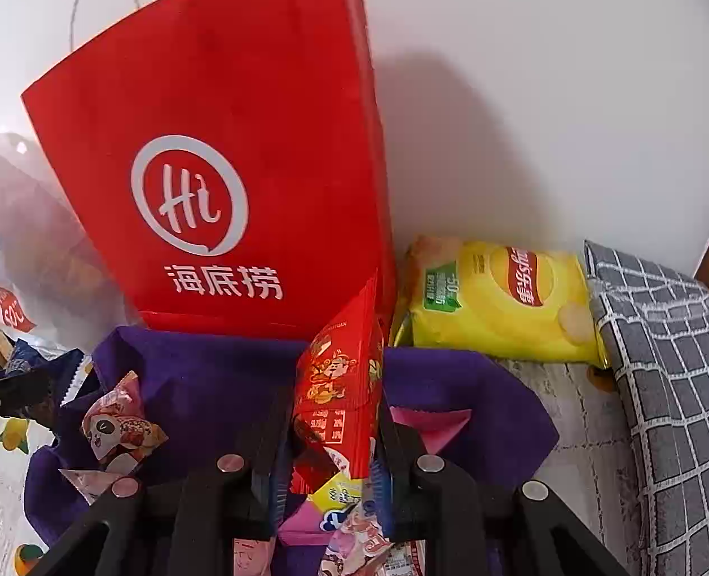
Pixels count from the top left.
How far away from the viewer does the point at (447,63) sit? Reply in plain English. -> Approximately 23.0 centimetres.
The point at (105,111) is it farther from camera than the point at (153,435)? -> no
Quick one: the point at (399,537) nearer the lens than the point at (607,225)? -> yes
What's the z-distance of the point at (379,78) from the camera? Reply in plain English. -> It's about 24.5 centimetres away.
Please compute the straight-line distance between the point at (399,537) and the point at (447,63). Reply in plain English. -> They're about 29.6 centimetres apart.
